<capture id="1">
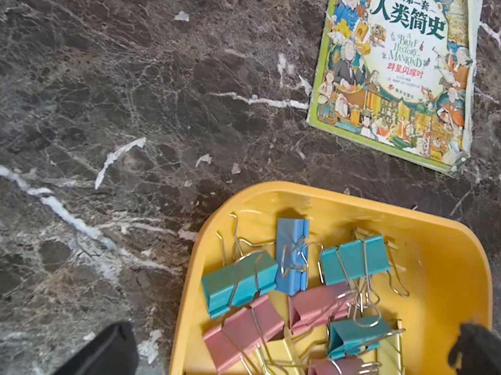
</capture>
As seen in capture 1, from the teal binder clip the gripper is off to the left.
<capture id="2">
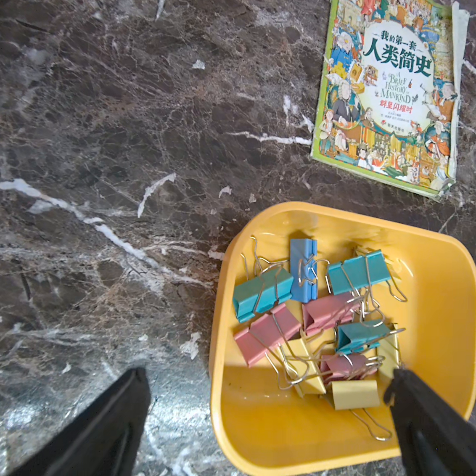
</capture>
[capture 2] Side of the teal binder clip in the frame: right.
